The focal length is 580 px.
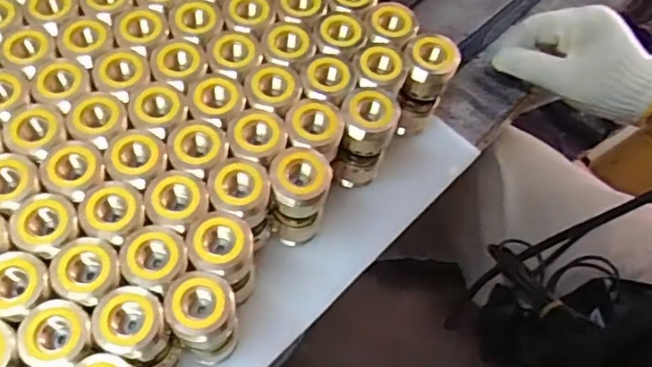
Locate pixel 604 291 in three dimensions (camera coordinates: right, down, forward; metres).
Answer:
(0.262, 0.102, 0.559)

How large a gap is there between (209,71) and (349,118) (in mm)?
111

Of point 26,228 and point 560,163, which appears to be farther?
point 560,163

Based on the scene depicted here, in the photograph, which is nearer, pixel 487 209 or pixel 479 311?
pixel 479 311

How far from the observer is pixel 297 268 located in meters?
0.45

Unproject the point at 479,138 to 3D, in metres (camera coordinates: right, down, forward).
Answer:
(0.139, -0.041, 0.534)

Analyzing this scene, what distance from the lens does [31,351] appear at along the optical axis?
1.052 ft

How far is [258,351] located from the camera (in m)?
0.42

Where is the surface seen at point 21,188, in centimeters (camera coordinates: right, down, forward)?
(-20.0, 0.3, 37.2)

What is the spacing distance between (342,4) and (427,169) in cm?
15.5

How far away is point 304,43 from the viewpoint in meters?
0.45

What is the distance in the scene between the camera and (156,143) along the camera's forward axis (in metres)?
0.40

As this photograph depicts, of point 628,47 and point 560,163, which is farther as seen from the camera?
point 560,163

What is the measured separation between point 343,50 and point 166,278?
0.709 ft

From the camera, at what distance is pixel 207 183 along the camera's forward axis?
15.41 inches

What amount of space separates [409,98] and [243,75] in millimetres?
134

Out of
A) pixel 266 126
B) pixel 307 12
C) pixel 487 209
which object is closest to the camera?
pixel 266 126

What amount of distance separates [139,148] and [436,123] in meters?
0.26

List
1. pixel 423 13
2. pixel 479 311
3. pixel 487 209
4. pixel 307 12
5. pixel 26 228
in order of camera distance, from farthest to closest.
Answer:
pixel 487 209 > pixel 479 311 > pixel 423 13 > pixel 307 12 > pixel 26 228

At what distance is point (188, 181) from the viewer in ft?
1.25

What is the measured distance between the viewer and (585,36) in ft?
1.65

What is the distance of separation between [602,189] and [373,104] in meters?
0.35

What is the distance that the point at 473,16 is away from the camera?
531 mm
